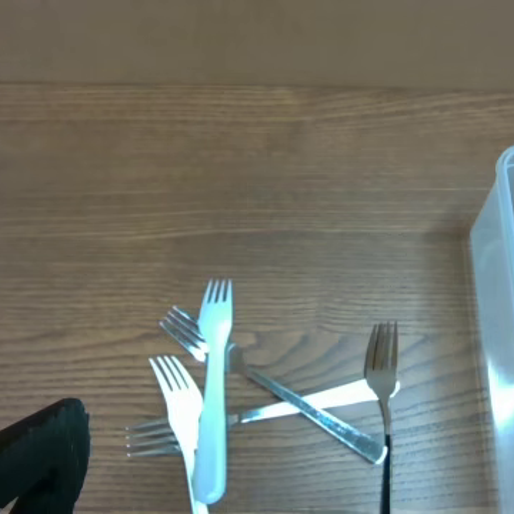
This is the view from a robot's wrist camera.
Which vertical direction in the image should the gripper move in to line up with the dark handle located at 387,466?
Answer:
down
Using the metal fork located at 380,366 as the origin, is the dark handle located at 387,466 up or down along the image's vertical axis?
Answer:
down
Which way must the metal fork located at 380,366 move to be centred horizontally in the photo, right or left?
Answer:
left
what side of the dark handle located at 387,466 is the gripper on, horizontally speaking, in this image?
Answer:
left
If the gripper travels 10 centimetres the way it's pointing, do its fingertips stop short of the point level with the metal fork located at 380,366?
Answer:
yes
